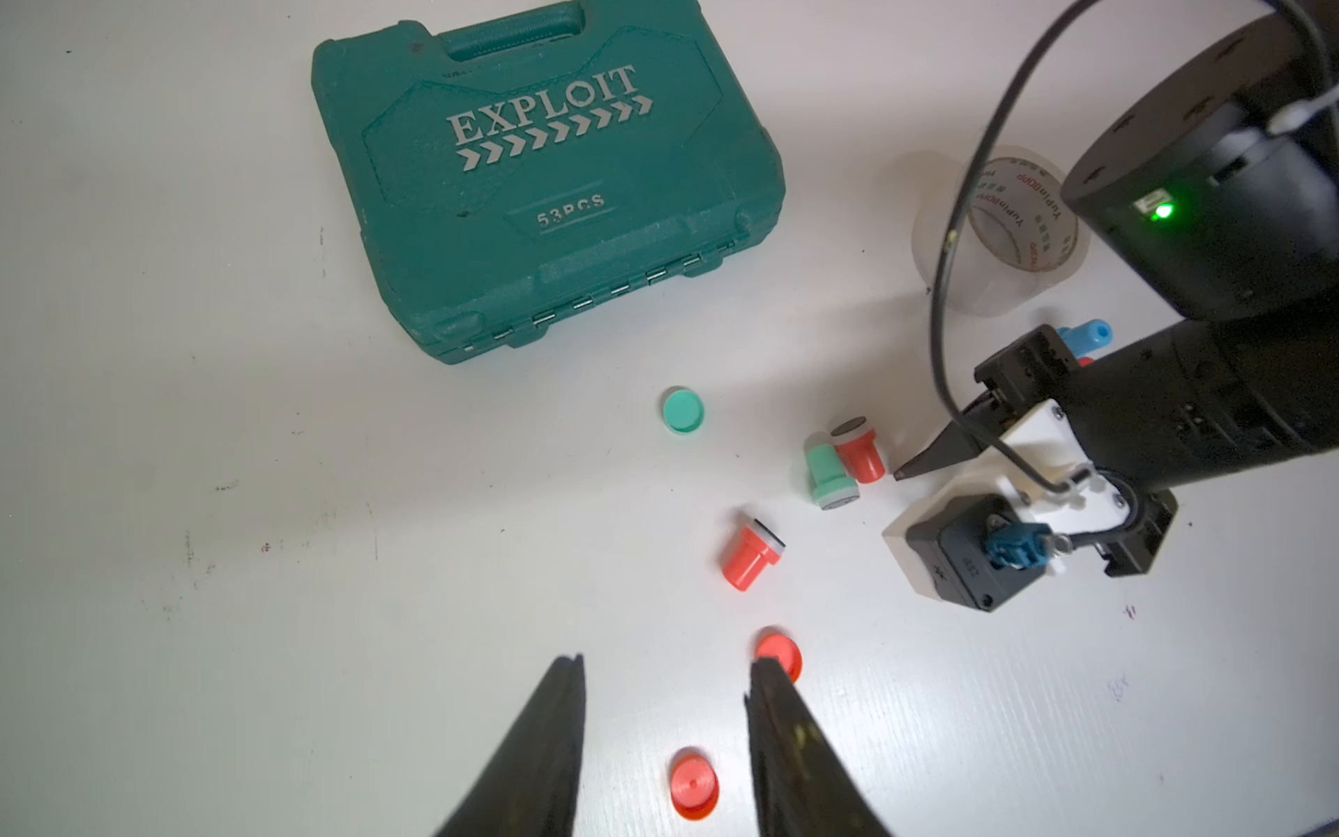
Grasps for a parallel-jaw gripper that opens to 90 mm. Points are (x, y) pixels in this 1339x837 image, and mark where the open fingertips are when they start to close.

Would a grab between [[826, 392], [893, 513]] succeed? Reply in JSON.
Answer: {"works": true}

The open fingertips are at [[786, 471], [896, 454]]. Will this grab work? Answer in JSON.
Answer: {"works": false, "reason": "blocked"}

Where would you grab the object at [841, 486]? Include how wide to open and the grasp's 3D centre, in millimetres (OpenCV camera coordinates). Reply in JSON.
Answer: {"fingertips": [[809, 426], [863, 511]], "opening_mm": 59, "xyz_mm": [107, 30, 296]}

